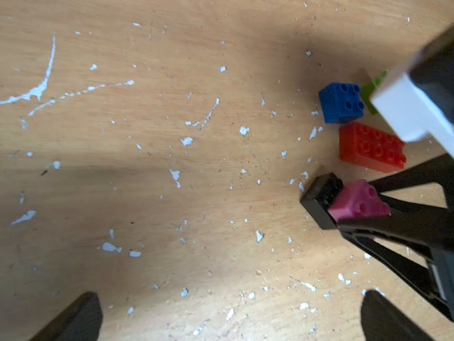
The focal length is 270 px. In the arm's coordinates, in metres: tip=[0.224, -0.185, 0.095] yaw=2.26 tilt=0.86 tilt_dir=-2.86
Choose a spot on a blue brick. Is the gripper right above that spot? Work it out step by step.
Blue brick: at (339, 97)
Going straight down, the gripper lands at: (166, 275)
Gap right in the picture ≈ 0.148 m
Gap up in the picture ≈ 0.141 m
Picture right, in the arm's axes = (cos(yaw), sin(yaw)) = (cos(2.26), sin(2.26)) = (-0.636, 0.772)
Picture up, in the arm's axes = (-sin(yaw), cos(yaw)) = (-0.772, -0.636)
Move = gap right × picture right + gap up × picture up = 0.148 × (-0.636, 0.772) + 0.141 × (-0.772, -0.636) = (-0.203, 0.025) m
Goal = tip + move = (0.224, -0.185) + (-0.203, 0.025) = (0.021, -0.160) m
Distance to move = √((-0.203)² + 0.025²) = 0.205 m
Lined up (within 0.02 m)? 0.205 ≥ 0.02, so no
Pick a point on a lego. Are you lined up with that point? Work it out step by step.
Lego: at (371, 148)
Going straight down, the gripper lands at: (166, 275)
Gap right in the picture ≈ 0.178 m
Gap up in the picture ≈ 0.096 m
Picture right, in the arm's axes = (cos(yaw), sin(yaw)) = (cos(2.26), sin(2.26)) = (-0.636, 0.772)
Picture up, in the arm's axes = (-sin(yaw), cos(yaw)) = (-0.772, -0.636)
Move = gap right × picture right + gap up × picture up = 0.178 × (-0.636, 0.772) + 0.096 × (-0.772, -0.636) = (-0.187, 0.076) m
Goal = tip + move = (0.224, -0.185) + (-0.187, 0.076) = (0.037, -0.109) m
Distance to move = √((-0.187)² + 0.076²) = 0.202 m
Lined up (within 0.02 m)? 0.202 ≥ 0.02, so no
